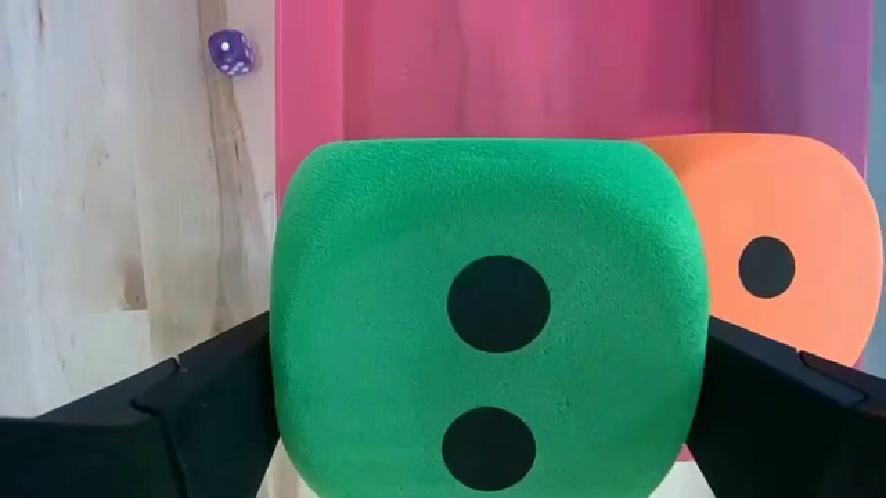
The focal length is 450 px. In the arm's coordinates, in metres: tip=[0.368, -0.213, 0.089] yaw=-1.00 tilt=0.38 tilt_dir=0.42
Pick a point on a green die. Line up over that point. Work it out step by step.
Green die: pixel (490, 289)
Spot straight below the gripper: (485, 324)
Offset right in the image ≈ -0.005 m
Offset up in the image ≈ 0.011 m
Image right, in the arm's axes = (cos(yaw), sin(yaw)) = (cos(-1.00), sin(-1.00)) = (0.540, -0.841)
Image up, in the arm's axes = (-sin(yaw), cos(yaw)) = (0.841, 0.540)
Move = offset right · image right + offset up · image up = -0.005 · (0.540, -0.841) + 0.011 · (0.841, 0.540) = (0.007, 0.010) m
Target = tip + move = (0.368, -0.213) + (0.007, 0.010) = (0.375, -0.203) m
Distance to move = √(0.007² + 0.010²) = 0.012 m
Already lined up (within 0.02 m)? 0.012 < 0.02, so yes
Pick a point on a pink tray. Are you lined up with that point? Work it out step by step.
Pink tray: pixel (402, 68)
Spot straight below the gripper: (485, 324)
Offset right in the image ≈ -0.022 m
Offset up in the image ≈ 0.099 m
Image right, in the arm's axes = (cos(yaw), sin(yaw)) = (cos(-1.00), sin(-1.00)) = (0.540, -0.841)
Image up, in the arm's axes = (-sin(yaw), cos(yaw)) = (0.841, 0.540)
Move = offset right · image right + offset up · image up = -0.022 · (0.540, -0.841) + 0.099 · (0.841, 0.540) = (0.071, 0.072) m
Target = tip + move = (0.368, -0.213) + (0.071, 0.072) = (0.439, -0.141) m
Distance to move = √(0.071² + 0.072²) = 0.101 m
Lined up (within 0.02 m)? 0.101 ≥ 0.02, so no
